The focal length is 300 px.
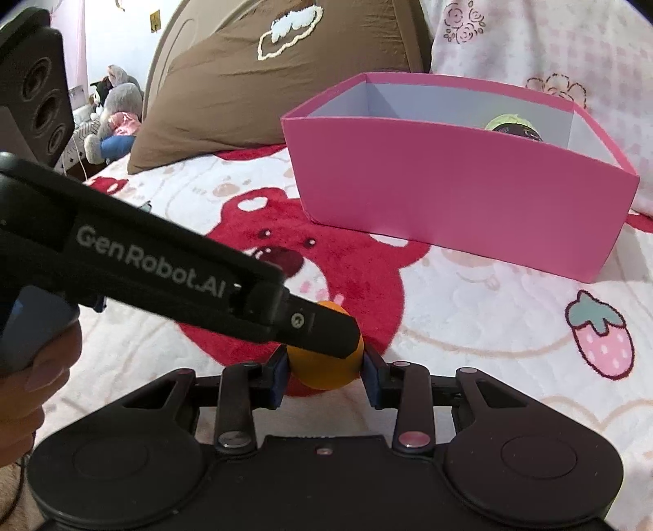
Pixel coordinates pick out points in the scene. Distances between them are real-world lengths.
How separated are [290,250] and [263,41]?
0.486 m

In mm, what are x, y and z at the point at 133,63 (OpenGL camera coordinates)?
(-839, 963, -877)

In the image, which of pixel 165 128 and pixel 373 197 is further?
pixel 165 128

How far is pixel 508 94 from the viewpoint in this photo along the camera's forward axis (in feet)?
0.900

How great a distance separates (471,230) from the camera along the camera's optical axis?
0.217m

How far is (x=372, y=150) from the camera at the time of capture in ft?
0.652

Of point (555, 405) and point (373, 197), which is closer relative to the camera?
point (555, 405)

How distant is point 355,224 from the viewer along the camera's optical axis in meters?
0.261

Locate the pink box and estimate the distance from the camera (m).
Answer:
[449,188], 0.197 m

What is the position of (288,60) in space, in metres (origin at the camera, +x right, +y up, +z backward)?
(-0.061, 0.385, -0.424)

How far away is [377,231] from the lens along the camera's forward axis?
25.7 centimetres

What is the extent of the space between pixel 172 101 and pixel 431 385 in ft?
2.479

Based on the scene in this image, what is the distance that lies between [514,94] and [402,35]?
0.208 meters

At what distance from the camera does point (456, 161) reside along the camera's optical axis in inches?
7.05

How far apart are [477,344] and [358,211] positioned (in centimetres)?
14.1

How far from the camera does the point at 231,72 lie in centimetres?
49.0

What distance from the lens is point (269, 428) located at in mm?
160

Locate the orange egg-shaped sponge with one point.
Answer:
(327,364)

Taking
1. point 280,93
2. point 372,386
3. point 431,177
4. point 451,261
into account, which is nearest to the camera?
point 372,386
